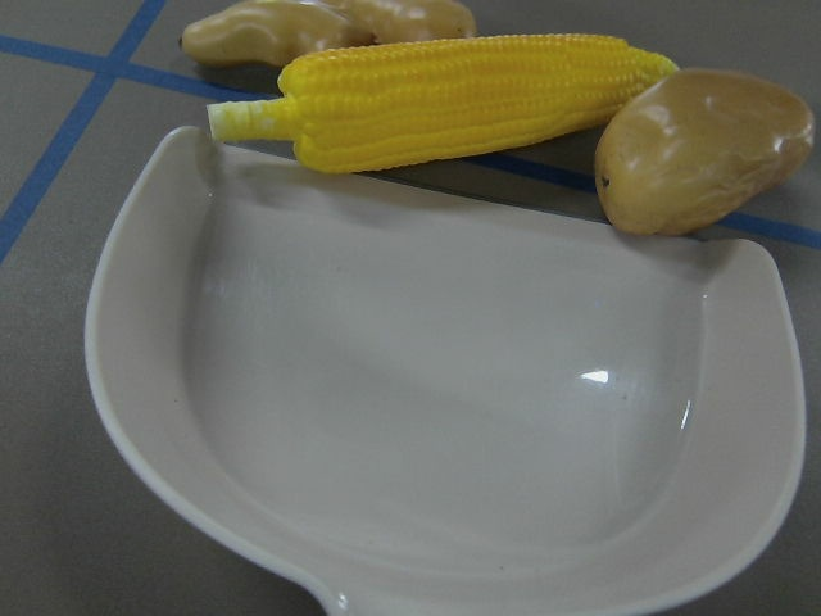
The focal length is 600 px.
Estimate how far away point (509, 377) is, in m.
0.23
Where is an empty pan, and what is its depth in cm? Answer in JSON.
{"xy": [448, 425], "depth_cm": 21.5}
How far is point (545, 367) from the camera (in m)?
0.23
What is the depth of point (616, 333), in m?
0.24
